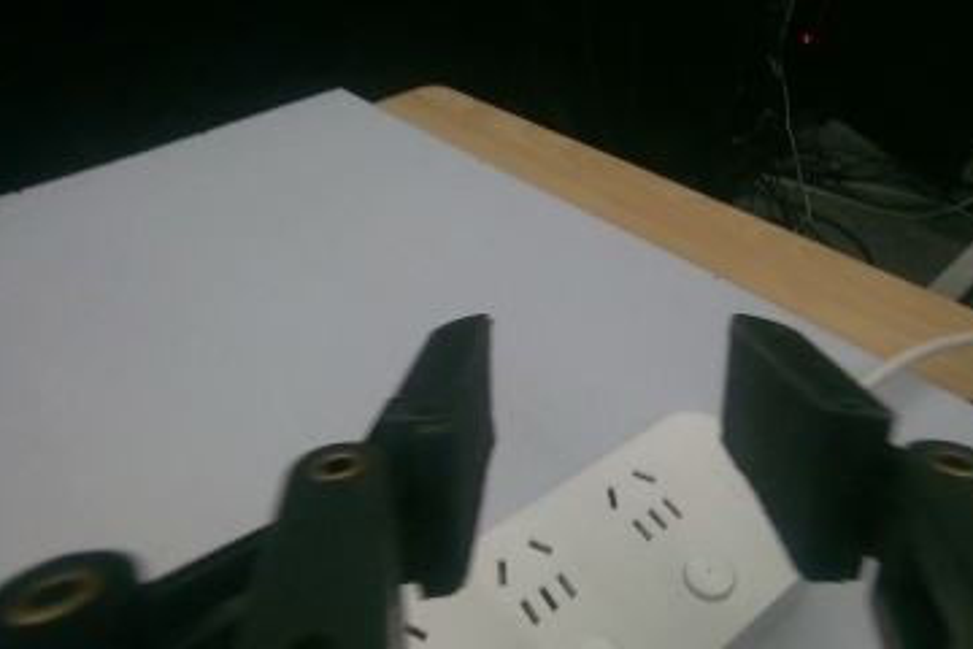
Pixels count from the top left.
**Question:** Give the depth of the round button at 709,574 relative to the camera.
A. 171 millimeters
B. 85 millimeters
**Answer:** A. 171 millimeters

**Question:** Would you mind estimating how wide the round button at 709,574 is? No need to be exact.
**Answer:** 14 millimeters

**Question:** Please tell me the depth of the power strip at 639,561 as seen from the camera.
A. 175 millimeters
B. 385 millimeters
C. 80 millimeters
D. 36 millimeters
**Answer:** A. 175 millimeters

